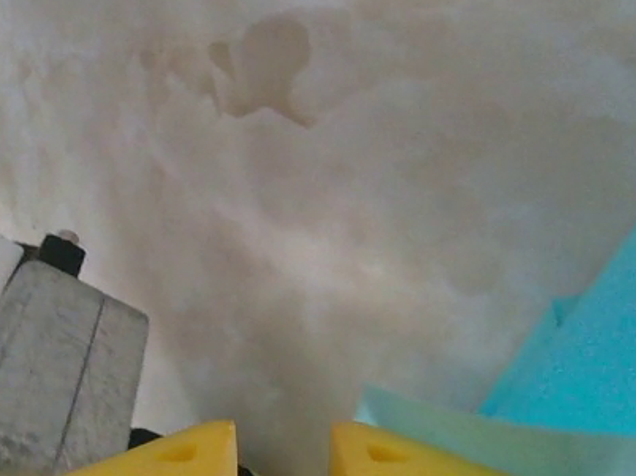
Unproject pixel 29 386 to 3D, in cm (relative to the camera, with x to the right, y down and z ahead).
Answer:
(-4.2, 2.1, 8.8)

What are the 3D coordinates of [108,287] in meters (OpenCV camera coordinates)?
(-0.079, 0.019, 0.232)

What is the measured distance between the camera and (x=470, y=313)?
132 mm

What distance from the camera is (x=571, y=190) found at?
11.6 cm

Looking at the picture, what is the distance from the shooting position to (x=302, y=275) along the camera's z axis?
0.16 m

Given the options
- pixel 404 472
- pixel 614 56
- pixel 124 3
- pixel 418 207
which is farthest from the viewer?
pixel 124 3

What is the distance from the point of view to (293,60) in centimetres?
15.7

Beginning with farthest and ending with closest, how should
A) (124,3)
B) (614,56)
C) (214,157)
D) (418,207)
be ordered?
(124,3) → (214,157) → (418,207) → (614,56)

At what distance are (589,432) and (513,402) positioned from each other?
16 millimetres

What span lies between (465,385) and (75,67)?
18.6 cm

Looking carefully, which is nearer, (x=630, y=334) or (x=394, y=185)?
(x=630, y=334)

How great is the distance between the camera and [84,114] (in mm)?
231

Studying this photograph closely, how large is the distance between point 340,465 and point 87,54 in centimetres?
19.7

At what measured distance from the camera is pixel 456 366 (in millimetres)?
136

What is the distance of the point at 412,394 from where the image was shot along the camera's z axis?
0.474ft

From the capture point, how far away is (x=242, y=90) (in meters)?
0.17

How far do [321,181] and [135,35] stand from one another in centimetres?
9.5

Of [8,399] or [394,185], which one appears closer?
[8,399]

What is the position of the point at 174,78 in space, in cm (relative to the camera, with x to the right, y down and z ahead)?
(-4.5, -5.0, 19.1)

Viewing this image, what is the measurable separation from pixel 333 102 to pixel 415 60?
24 mm

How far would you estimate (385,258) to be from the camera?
5.72 inches

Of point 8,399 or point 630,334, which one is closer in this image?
point 8,399
